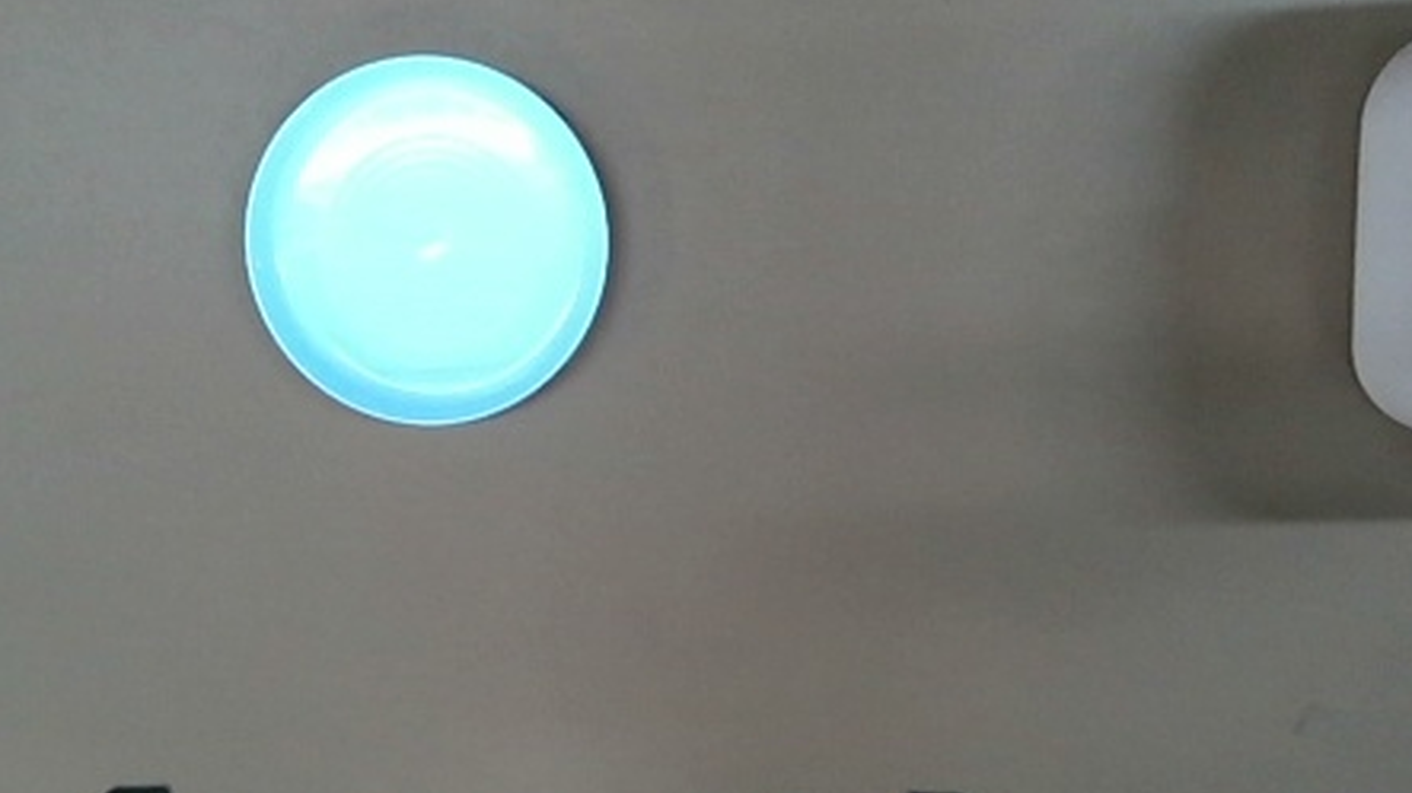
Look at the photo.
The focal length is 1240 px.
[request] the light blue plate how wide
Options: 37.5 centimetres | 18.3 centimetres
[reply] 18.3 centimetres
